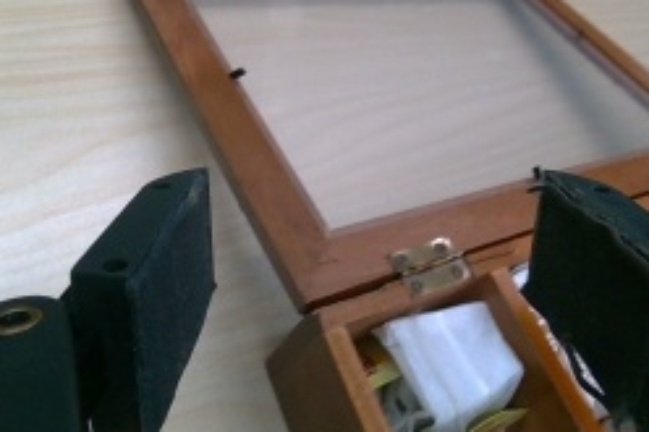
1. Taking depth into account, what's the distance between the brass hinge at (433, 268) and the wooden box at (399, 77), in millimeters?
Straight line: 148 mm.
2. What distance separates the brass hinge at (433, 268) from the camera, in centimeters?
Depth: 17.3 cm.
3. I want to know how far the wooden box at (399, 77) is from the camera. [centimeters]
29.7 cm or so.
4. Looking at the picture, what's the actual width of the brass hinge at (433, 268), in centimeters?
I'd estimate 1.4 cm.
